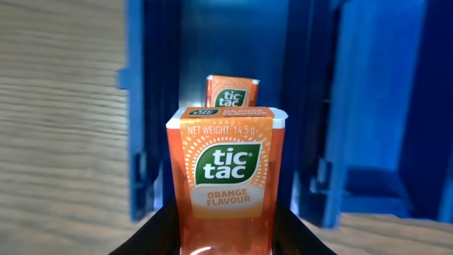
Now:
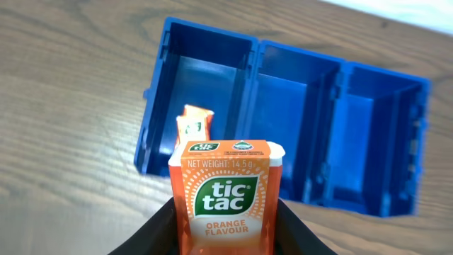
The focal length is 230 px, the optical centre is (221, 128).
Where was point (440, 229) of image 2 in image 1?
out of view
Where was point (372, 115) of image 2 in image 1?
out of view
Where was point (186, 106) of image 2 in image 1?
[210, 78]
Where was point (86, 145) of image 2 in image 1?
[69, 161]
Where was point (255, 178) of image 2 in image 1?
moved
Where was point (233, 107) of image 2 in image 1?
[299, 68]
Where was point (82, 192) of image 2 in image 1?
[82, 225]
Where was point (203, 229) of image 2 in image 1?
moved
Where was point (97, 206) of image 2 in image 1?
[108, 241]
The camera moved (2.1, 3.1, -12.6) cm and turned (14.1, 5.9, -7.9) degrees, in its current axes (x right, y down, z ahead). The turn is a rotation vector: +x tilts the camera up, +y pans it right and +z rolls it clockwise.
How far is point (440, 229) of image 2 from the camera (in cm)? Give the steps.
In image 1: out of view, so can't triangulate
Depth ≈ 33.0 cm
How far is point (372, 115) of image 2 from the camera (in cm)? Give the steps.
In image 1: out of view, so can't triangulate
Depth ≈ 31.9 cm
